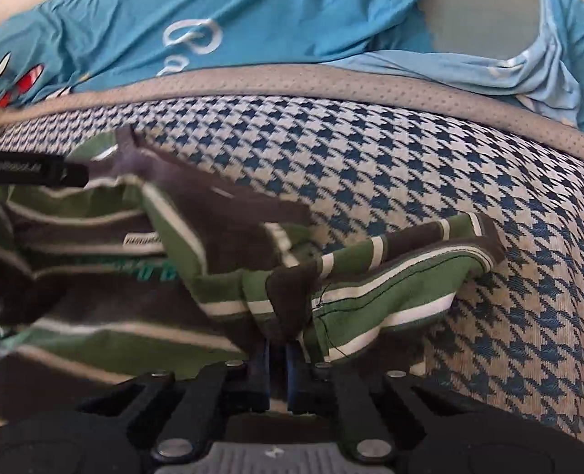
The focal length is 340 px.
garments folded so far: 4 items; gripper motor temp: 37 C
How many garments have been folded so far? 4 items
Given the point located at (x=21, y=169) and the surface at (x=492, y=73), return the one farther from the camera. surface at (x=492, y=73)
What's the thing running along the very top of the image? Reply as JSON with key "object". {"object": "blue printed fabric"}
Tell me whether the striped shirt located at (x=162, y=266) is closer to the camera than the surface at (x=78, y=35). yes
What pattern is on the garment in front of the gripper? green, dark and white stripes
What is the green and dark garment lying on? It's lying on a surface covered in houndstooth-patterned fabric.
